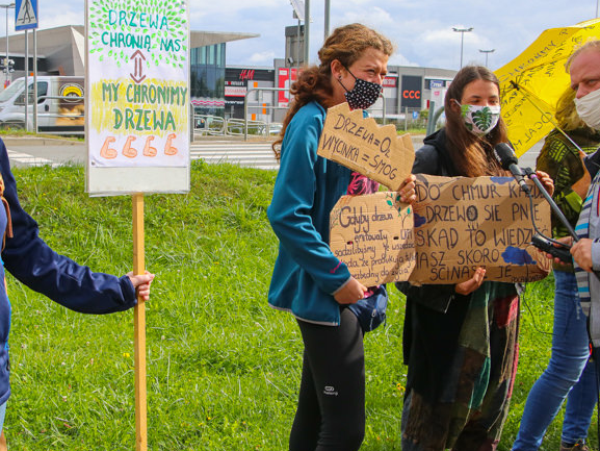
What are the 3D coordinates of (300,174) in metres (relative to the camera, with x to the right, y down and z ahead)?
(0.00, -0.18, 2.45)

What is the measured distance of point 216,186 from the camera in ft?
26.5

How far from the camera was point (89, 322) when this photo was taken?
17.4ft

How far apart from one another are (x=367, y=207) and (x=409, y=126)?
1273 inches

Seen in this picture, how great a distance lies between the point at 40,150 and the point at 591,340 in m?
14.2

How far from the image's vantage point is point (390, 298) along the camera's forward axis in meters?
6.22

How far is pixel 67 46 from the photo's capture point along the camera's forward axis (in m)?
38.7

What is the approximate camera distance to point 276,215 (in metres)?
2.43

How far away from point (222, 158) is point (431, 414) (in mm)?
7512

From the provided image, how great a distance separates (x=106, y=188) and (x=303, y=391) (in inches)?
45.5

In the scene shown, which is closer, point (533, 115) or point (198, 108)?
point (533, 115)

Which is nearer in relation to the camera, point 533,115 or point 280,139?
point 280,139

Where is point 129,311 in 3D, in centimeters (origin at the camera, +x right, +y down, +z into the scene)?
(-140, 71, 548)

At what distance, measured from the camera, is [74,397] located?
399cm

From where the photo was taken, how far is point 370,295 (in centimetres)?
272

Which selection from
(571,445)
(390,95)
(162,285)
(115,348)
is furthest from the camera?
(390,95)

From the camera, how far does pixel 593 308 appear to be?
257 cm

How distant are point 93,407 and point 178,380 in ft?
1.93

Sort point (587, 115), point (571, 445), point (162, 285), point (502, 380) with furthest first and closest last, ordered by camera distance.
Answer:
point (162, 285)
point (571, 445)
point (502, 380)
point (587, 115)

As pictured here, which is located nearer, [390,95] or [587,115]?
[587,115]

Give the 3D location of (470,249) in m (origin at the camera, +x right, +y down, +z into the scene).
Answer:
(0.73, 0.10, 2.97)

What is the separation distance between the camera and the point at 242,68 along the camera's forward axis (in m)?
52.0

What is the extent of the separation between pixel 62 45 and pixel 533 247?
40.6m
